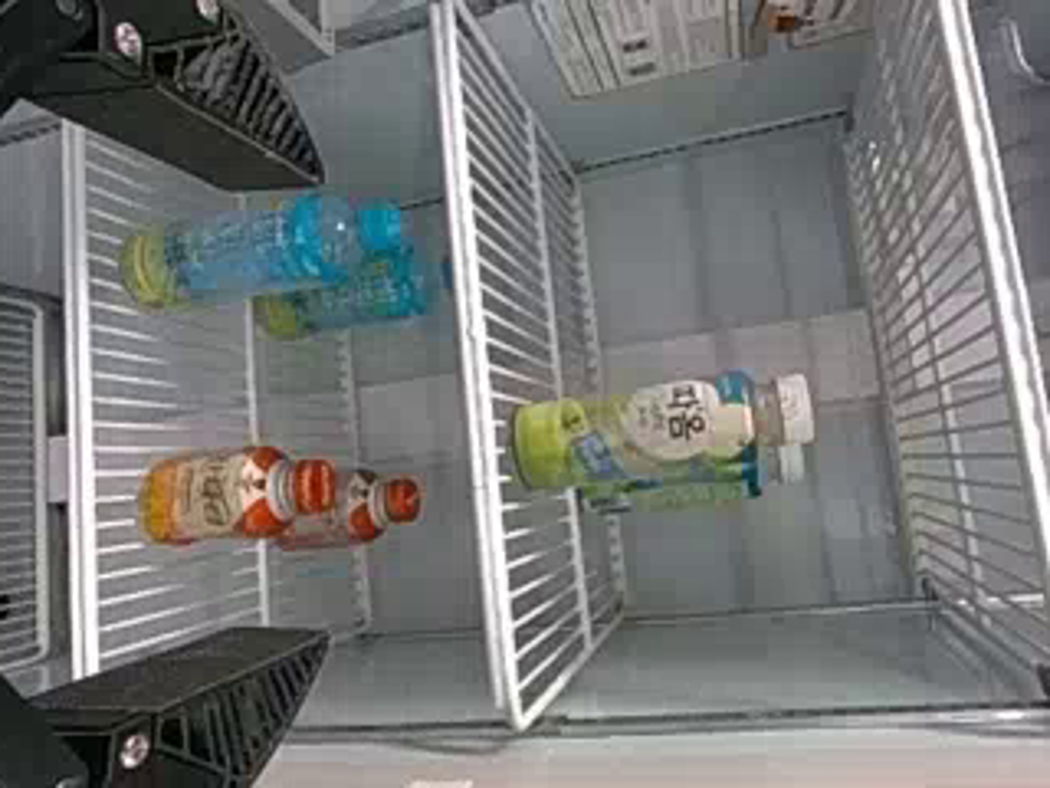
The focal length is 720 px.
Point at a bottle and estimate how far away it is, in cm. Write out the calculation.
Pixel: (214, 494)
Edges: (138, 501), (334, 486)
Size in the image = sqrt((334 - 138)^2 + (501 - 486)^2) = 197 px
Physical size: about 14.2 cm
Depth = focal length * physical size / size in the image = 720 * 14.2 / 197 = 51.9 cm
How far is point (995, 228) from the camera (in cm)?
35.0
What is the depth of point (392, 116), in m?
0.598
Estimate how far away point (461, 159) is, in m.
0.424
